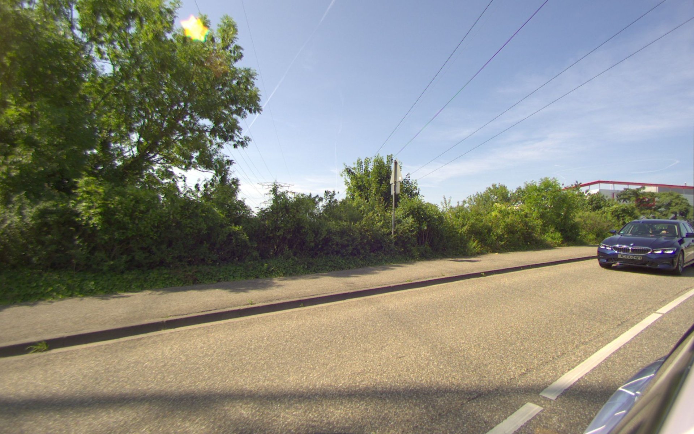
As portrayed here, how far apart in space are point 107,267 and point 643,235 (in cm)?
1323

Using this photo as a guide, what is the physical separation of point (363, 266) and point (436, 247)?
4062mm

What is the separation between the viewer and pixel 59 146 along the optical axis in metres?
7.62

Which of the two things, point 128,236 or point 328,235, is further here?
point 328,235

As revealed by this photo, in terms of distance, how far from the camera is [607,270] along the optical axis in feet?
32.3

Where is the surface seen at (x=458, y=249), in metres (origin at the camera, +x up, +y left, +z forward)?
(-1.25, -4.15, 12.86)

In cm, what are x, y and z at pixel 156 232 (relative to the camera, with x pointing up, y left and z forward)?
(-38, 373, 718)

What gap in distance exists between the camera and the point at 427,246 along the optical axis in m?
12.1

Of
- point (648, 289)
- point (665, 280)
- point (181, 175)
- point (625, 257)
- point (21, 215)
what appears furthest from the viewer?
point (181, 175)

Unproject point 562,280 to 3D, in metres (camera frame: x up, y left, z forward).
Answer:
(-1.50, -5.09, 8.32)

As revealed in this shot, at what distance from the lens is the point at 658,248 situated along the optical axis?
940 cm

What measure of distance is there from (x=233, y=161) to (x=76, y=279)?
7.83 m

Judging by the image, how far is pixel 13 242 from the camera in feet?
19.5

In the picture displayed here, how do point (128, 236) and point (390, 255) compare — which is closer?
point (128, 236)

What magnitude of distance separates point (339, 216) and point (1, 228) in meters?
6.86

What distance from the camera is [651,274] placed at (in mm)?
9283

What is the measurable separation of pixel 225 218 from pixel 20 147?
13.8ft

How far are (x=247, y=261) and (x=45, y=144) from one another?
14.9ft

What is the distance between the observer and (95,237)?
674 centimetres

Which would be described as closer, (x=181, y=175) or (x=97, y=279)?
(x=97, y=279)

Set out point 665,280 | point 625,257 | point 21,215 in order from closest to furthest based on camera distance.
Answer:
point 21,215 < point 665,280 < point 625,257

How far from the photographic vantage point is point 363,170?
24.5m

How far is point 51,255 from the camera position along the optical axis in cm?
631
